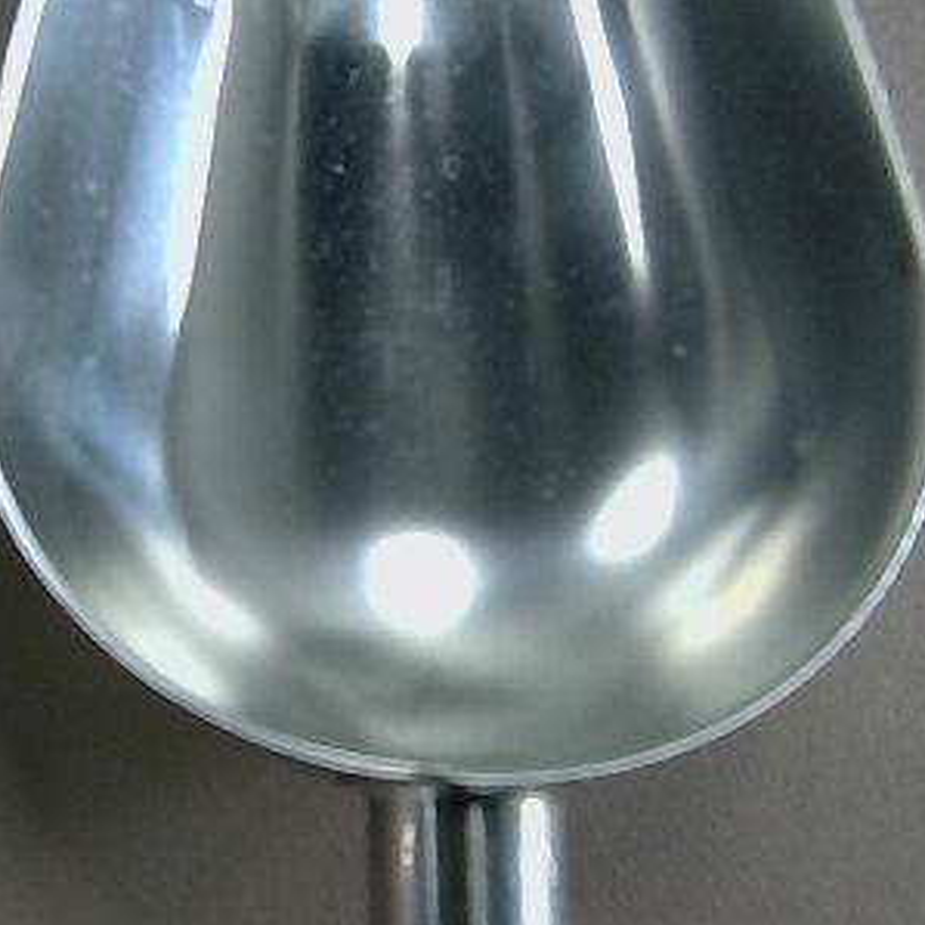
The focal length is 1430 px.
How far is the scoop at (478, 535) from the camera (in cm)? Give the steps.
Physical size ≈ 10.5 cm
Endpoints: (13, 535), (914, 535)
Size in pixels = 914 − 13 = 901 px
Distance = focal length × physical size / size in pixels = 1430 × 10.5 / 901 = 16.7 cm
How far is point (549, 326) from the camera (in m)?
0.175
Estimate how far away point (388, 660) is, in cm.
16.1
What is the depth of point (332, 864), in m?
0.178
